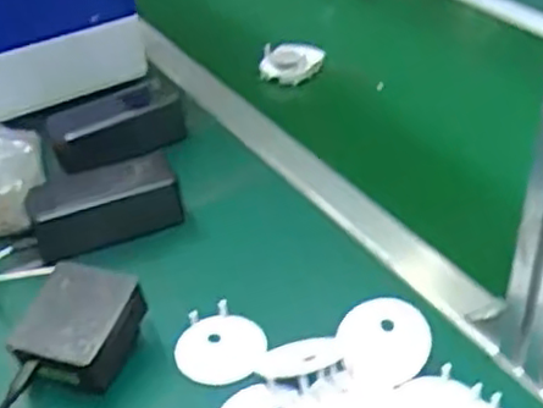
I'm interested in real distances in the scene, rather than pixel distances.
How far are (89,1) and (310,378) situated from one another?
1.612 ft

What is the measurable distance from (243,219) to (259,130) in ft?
0.462

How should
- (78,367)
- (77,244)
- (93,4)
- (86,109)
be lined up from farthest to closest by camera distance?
(93,4), (86,109), (77,244), (78,367)

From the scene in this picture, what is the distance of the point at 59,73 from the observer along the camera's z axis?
77.7 centimetres

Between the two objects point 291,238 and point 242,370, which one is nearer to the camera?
point 242,370

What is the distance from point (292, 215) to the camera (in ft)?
2.244

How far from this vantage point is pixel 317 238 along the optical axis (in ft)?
2.261

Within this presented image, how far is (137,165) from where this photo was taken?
679 millimetres

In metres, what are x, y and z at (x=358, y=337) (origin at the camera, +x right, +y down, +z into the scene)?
(0.059, 0.092, 0.563)

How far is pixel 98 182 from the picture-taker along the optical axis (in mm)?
668

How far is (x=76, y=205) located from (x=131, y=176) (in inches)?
2.10

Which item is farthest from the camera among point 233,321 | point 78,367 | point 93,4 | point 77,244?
point 93,4

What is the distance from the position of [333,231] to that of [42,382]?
26.7 cm

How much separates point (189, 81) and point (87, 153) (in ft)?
0.615

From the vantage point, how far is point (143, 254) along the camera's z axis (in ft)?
2.242

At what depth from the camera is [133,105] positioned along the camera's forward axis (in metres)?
0.757

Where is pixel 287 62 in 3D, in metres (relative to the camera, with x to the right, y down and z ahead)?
(0.017, -0.152, 0.875)

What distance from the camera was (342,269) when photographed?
0.691m

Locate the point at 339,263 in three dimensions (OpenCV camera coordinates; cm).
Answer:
(5.8, 5.0, 69.1)

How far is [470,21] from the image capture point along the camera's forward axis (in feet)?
4.867

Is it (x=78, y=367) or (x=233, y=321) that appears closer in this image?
(x=78, y=367)

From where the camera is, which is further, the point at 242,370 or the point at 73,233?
the point at 73,233

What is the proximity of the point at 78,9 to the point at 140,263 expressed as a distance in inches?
13.11
